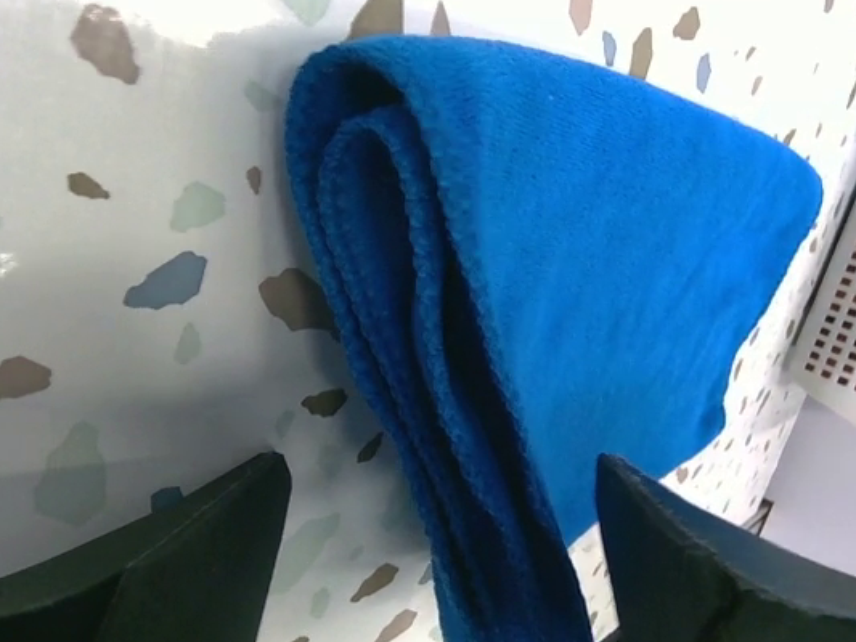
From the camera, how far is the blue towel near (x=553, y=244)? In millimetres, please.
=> approx. 174mm
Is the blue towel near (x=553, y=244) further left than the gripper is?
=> no
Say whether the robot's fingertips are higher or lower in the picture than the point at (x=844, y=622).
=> higher
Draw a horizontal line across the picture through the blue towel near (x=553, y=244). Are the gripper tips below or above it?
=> below
